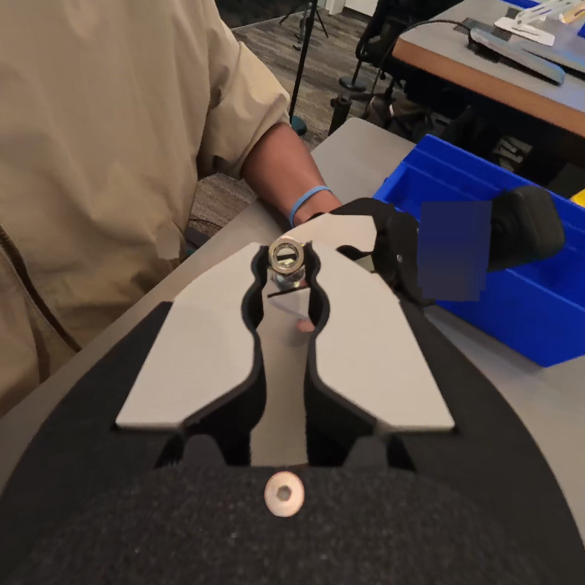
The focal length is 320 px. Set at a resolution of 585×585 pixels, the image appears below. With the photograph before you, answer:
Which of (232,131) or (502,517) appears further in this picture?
(232,131)

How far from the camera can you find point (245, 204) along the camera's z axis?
152.8 centimetres

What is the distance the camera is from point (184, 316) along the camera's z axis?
0.293 feet

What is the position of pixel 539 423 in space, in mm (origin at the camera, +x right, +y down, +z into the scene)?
(257, 133, 348)

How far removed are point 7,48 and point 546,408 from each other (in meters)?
0.569

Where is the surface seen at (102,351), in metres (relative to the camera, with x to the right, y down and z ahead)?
(-0.172, 0.051, 0.294)

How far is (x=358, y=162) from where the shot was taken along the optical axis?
1.881 feet

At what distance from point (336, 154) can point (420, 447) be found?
586 millimetres

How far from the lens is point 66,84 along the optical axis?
239 mm

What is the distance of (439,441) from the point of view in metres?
0.063

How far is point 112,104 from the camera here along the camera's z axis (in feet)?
0.908

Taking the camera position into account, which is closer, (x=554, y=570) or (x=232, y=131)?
(x=554, y=570)

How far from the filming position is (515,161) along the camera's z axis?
1.987 meters

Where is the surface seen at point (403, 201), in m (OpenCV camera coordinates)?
(0.187, -0.157, 0.533)

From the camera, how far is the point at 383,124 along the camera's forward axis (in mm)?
1975

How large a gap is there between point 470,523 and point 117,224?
0.367 meters

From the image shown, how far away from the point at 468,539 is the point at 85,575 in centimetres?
5.1

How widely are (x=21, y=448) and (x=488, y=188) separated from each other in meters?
0.600

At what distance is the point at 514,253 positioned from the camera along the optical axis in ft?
0.635

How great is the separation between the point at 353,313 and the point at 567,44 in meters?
1.401
